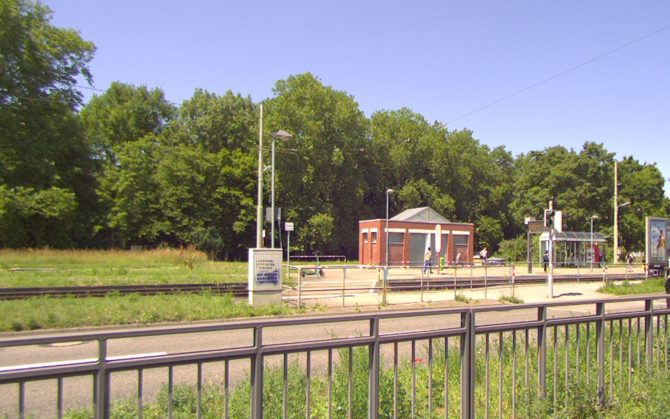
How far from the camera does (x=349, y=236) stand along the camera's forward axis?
60.6 metres

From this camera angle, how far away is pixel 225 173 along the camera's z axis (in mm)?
52817

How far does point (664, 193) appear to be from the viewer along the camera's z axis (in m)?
69.9

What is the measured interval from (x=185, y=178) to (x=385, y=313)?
42.0 metres

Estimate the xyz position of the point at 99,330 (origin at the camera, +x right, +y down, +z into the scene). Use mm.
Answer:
(-4500, 2238, 9337)

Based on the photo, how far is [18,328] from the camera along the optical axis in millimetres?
8885

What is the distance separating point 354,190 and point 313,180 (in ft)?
18.6

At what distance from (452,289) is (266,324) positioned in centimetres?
812

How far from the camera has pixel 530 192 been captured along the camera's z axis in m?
60.0

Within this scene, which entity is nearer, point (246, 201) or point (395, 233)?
point (395, 233)

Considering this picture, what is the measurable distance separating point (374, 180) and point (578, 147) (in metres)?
27.3

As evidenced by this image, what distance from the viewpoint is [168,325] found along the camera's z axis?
9879mm

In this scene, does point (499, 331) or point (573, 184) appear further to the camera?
point (573, 184)

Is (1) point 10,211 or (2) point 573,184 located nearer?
(1) point 10,211

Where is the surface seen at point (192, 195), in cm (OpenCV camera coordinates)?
(-1464, -134, 5057)

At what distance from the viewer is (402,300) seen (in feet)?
42.8

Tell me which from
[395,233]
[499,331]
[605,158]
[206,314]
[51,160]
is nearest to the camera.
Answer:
[499,331]

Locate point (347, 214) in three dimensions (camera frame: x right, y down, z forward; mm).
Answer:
(1716, 604, 60235)

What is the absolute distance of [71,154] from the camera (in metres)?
45.8

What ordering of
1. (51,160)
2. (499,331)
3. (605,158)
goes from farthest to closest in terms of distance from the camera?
(605,158) → (51,160) → (499,331)

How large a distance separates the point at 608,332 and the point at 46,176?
146ft

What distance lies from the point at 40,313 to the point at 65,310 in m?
0.44

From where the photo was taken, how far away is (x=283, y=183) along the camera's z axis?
54.3 metres
